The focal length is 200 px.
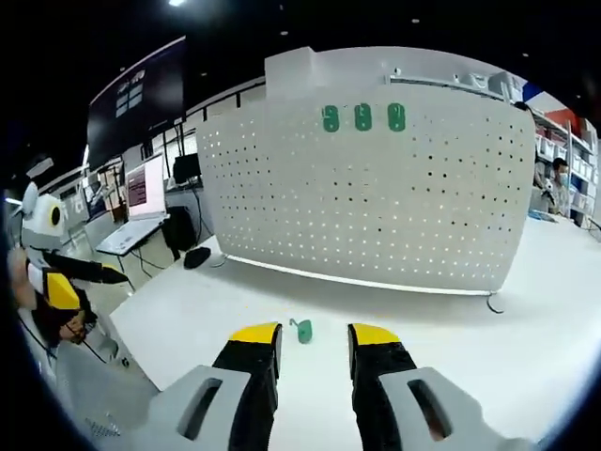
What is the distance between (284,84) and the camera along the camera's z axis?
7.470 ft

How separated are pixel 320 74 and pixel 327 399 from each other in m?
3.128

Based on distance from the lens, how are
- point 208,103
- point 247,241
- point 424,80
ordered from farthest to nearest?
point 208,103
point 424,80
point 247,241

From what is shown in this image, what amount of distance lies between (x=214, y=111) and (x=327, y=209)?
4730 mm

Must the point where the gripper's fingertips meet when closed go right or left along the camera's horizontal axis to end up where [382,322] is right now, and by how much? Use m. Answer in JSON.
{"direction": "right", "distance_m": 0.108}

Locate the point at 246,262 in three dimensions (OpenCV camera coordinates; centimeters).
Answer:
(-17.6, 8.4, 50.7)

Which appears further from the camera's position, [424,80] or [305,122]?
[424,80]

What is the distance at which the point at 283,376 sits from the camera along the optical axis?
223 millimetres

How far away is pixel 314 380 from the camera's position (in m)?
0.216

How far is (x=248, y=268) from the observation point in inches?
18.97

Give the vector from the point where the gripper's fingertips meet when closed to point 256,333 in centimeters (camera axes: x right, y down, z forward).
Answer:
(-3.8, -0.7, -4.4)

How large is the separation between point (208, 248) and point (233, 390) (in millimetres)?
600

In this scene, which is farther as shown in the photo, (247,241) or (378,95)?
(247,241)

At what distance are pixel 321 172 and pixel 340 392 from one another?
0.336m

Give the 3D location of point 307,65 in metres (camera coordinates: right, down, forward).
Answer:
(-0.072, -2.359, 2.096)

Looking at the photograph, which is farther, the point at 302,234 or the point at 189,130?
the point at 189,130

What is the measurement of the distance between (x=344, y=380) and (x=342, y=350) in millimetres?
51

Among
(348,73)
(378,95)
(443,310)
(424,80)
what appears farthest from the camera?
(348,73)

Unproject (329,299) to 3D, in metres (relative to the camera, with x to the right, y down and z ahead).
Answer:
(0.032, 0.131, 0.367)

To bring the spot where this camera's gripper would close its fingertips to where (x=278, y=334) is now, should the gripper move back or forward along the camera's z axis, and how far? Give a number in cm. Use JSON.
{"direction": "back", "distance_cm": 4.0}

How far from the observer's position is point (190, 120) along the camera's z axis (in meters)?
3.814

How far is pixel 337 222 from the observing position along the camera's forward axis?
35.6cm

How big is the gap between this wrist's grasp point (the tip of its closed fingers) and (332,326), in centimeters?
20.7

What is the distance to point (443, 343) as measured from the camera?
0.752ft

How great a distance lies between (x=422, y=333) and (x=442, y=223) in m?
0.186

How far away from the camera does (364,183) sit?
30.7 cm

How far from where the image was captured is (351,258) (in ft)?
1.238
